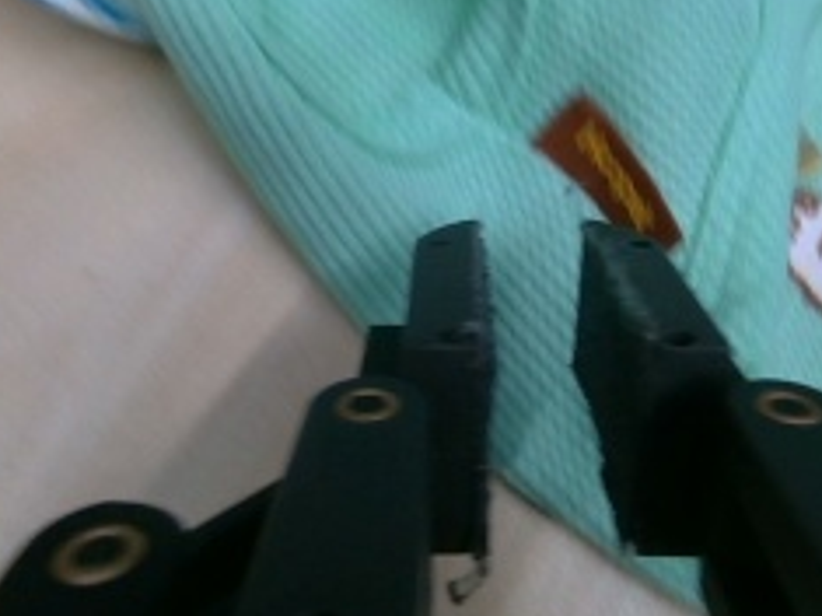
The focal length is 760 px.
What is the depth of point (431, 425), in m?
0.07
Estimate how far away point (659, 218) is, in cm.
11.4
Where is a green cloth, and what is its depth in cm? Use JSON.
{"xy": [774, 29], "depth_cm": 14.3}
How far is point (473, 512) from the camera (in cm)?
7.6
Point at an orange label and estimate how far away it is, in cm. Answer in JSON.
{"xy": [610, 169], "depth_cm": 11.8}
